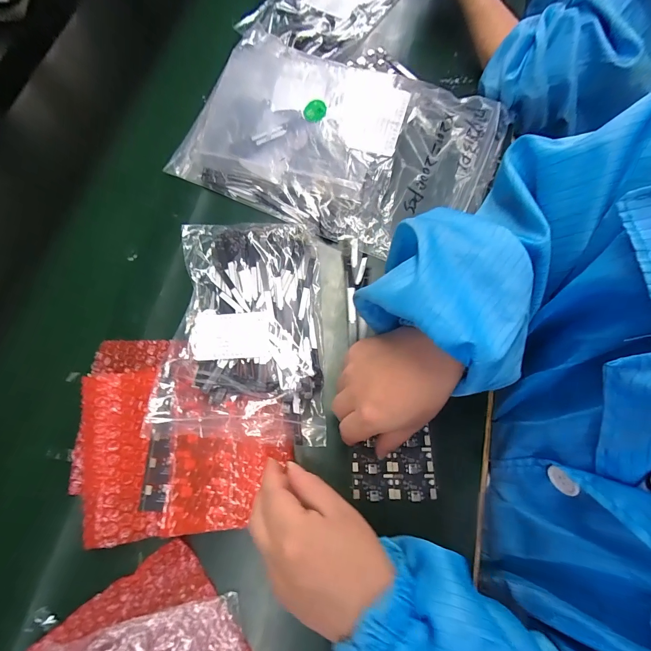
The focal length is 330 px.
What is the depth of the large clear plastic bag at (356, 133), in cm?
37.1
